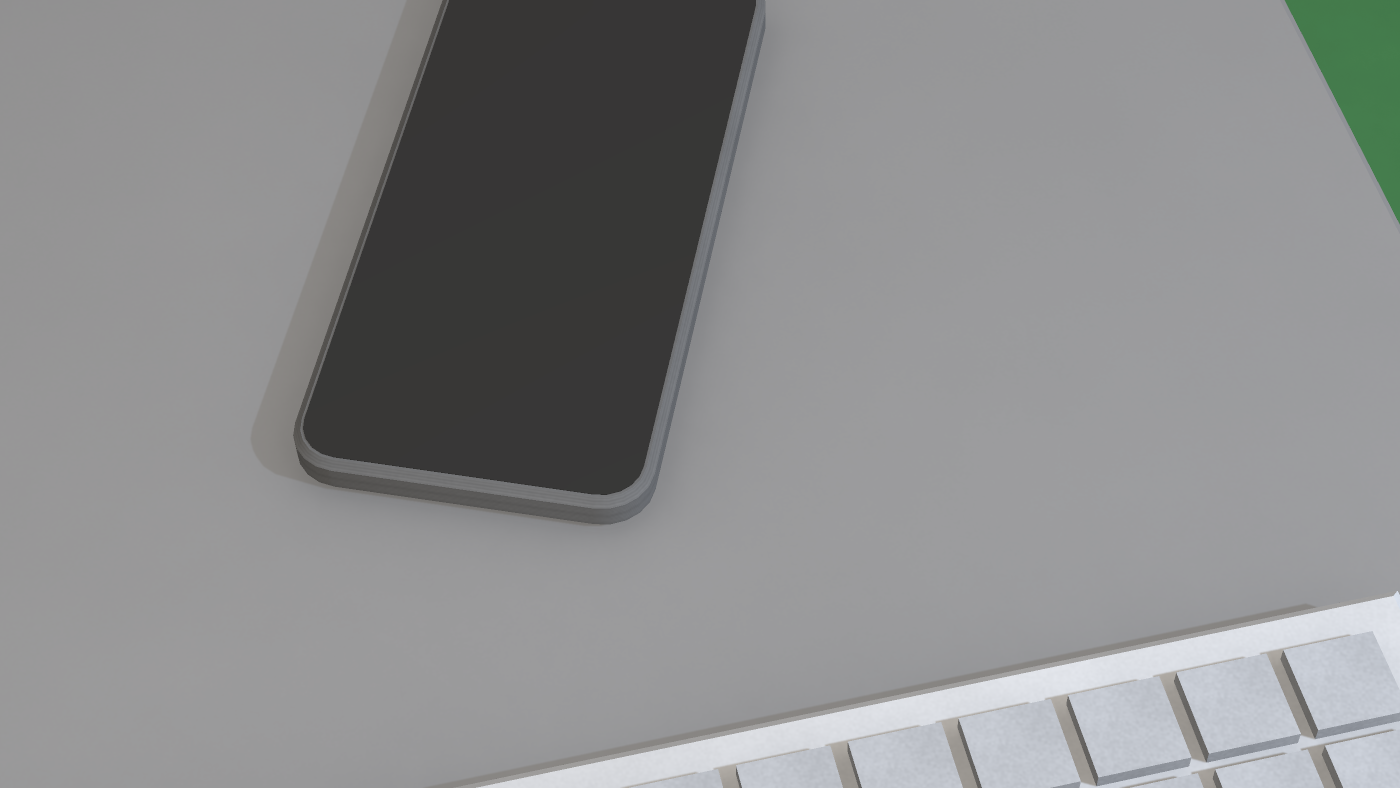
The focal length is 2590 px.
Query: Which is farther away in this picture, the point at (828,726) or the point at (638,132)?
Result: the point at (638,132)
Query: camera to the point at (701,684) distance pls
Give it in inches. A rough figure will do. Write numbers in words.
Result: eighteen inches
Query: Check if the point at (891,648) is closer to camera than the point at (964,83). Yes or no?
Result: yes
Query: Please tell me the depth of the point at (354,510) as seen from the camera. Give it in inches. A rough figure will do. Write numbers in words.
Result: nineteen inches
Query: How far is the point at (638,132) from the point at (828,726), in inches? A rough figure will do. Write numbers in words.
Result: six inches
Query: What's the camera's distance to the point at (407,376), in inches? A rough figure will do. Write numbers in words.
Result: nineteen inches
